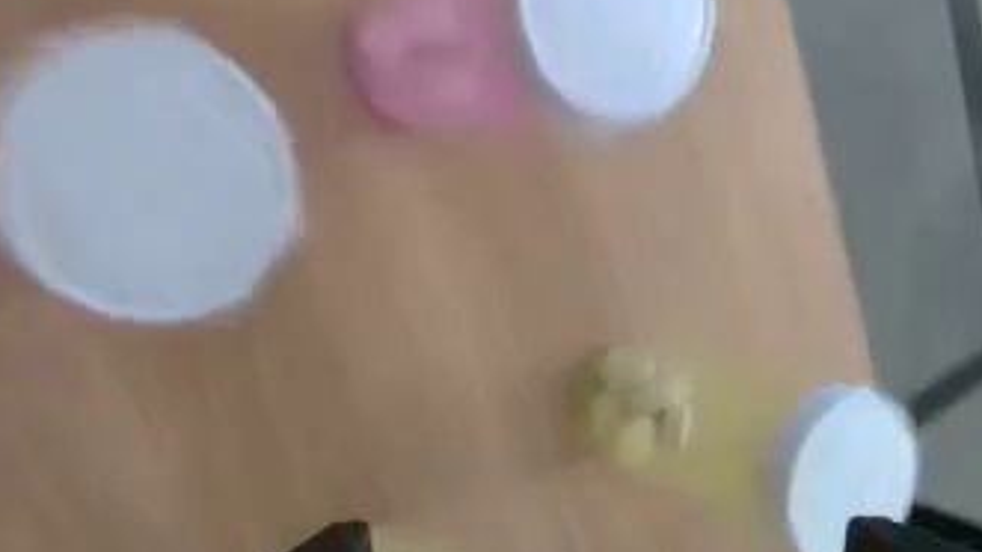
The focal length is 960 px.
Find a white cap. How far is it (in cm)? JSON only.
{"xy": [134, 185], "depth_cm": 8.5}
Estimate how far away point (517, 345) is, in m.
0.177
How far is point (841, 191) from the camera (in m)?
1.562
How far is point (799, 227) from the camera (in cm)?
20.5
